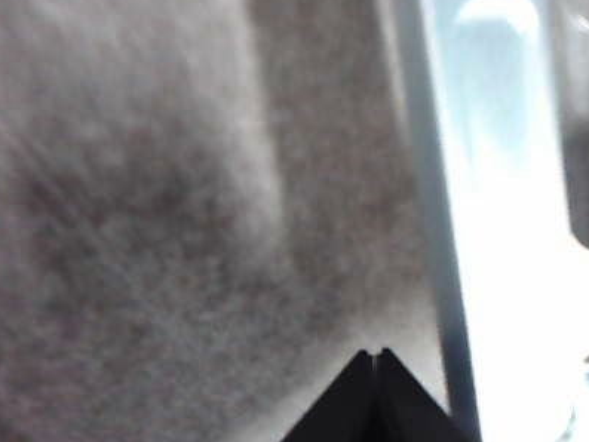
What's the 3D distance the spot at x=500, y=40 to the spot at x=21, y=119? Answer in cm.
8.8 cm
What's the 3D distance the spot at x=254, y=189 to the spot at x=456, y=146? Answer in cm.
3.8 cm
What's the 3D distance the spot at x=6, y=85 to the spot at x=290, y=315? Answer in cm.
6.1 cm
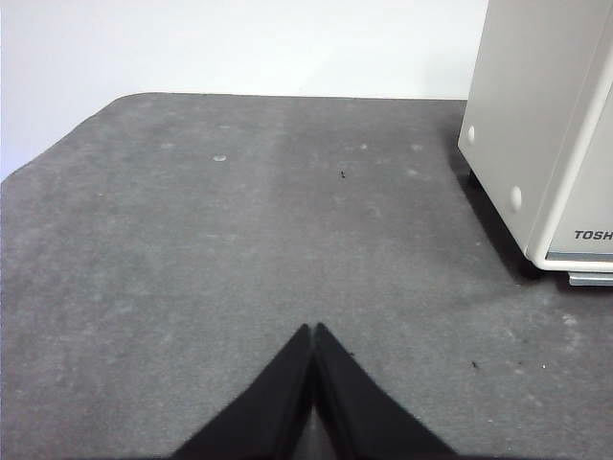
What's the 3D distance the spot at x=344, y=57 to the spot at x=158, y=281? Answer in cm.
49.0 cm
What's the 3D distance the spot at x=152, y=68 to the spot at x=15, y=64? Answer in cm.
21.7 cm
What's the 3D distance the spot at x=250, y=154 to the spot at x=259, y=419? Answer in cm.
46.3 cm
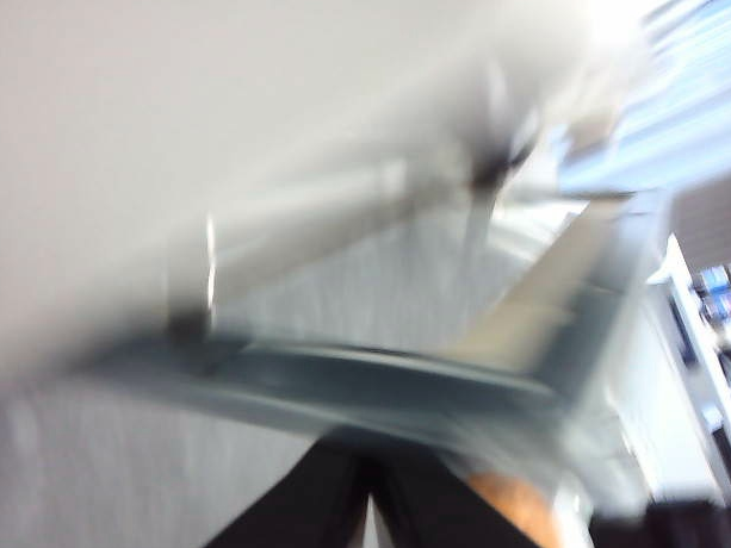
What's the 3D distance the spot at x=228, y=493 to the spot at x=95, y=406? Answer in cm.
7.4 cm
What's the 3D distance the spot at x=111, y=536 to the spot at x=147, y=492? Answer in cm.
2.0 cm
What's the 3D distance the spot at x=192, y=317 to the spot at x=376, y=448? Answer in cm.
17.9 cm
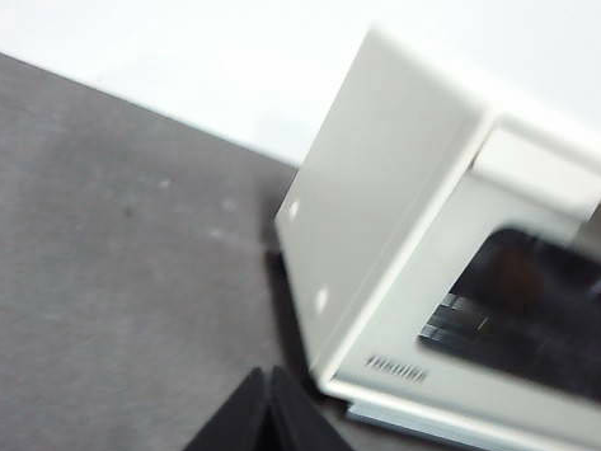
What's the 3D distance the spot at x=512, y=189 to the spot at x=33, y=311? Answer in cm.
26.6 cm
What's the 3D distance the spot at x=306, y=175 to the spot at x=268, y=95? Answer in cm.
28.4 cm
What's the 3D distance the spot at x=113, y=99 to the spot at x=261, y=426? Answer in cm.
65.0 cm
